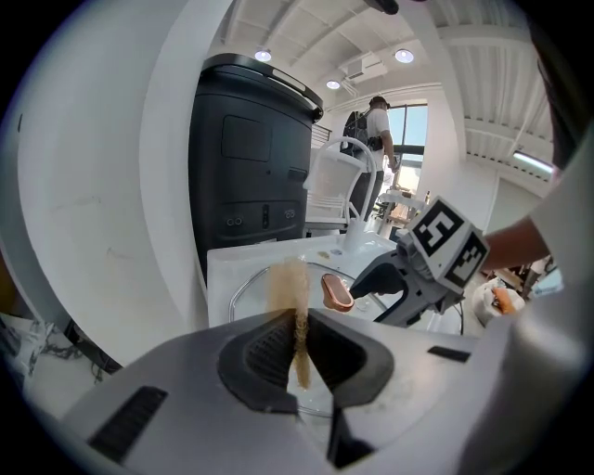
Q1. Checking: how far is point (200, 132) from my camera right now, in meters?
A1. I'd say 0.271 m.

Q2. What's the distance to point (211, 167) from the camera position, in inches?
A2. Depth: 12.8 in.

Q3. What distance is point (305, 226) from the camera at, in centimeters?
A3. 97.5 cm, roughly.

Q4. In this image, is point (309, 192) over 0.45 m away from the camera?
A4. Yes

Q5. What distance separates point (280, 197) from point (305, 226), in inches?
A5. It comes to 18.8 in.

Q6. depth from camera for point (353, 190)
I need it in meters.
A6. Around 1.133 m.

